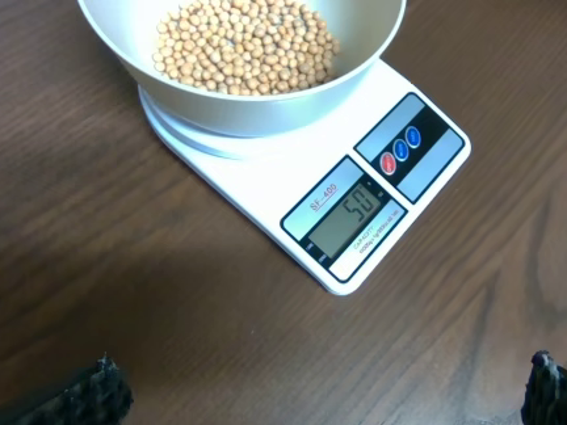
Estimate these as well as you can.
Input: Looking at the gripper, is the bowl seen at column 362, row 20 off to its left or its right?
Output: Right
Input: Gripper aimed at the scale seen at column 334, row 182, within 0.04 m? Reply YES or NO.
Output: YES
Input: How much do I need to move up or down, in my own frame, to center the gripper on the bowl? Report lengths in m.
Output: 0.076 m up
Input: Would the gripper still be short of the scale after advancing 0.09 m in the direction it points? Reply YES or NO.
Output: YES
